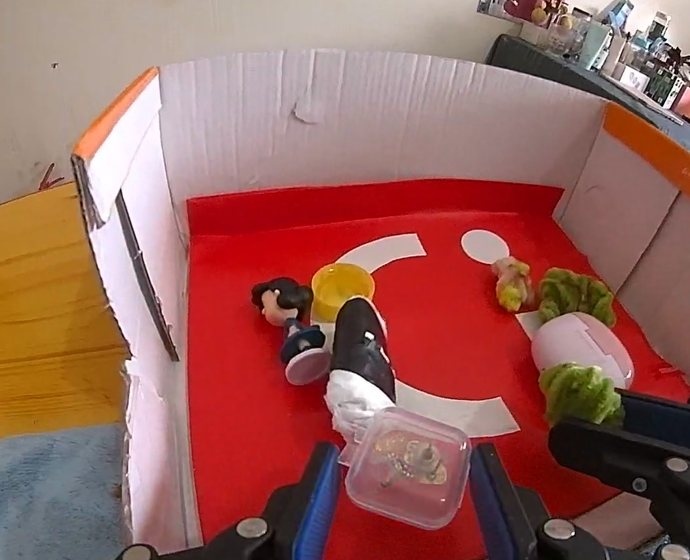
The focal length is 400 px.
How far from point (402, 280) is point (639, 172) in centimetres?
17.1

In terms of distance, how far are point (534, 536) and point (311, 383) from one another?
11.5 cm

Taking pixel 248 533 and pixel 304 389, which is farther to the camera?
pixel 304 389

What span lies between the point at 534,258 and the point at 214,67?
219 mm

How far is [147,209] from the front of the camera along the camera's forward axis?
0.153 m

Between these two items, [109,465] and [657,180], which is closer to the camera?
[109,465]

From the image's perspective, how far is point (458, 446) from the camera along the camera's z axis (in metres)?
0.114

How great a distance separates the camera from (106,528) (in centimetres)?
11.5

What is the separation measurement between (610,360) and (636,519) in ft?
0.252

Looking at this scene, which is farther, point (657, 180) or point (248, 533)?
point (657, 180)

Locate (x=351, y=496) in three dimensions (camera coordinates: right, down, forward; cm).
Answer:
(0.1, 6.0, 10.0)

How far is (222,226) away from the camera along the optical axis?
0.747 feet

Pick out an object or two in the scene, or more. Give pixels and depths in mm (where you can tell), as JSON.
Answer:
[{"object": "small doll", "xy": [290, 316], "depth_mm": 176}, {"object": "red-floored cardboard box", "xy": [338, 94], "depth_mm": 200}, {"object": "black-and-white roll", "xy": [361, 365], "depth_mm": 138}, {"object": "yellow cap", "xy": [342, 290]}, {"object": "small clear plastic box", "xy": [409, 467]}, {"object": "small toy", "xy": [511, 283], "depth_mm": 206}]

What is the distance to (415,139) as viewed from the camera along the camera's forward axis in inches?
8.91

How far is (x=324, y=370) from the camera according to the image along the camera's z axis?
0.164m

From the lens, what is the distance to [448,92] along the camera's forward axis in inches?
8.26

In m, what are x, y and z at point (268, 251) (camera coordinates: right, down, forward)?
(-0.043, -0.017, 0.226)

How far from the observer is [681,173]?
167 millimetres
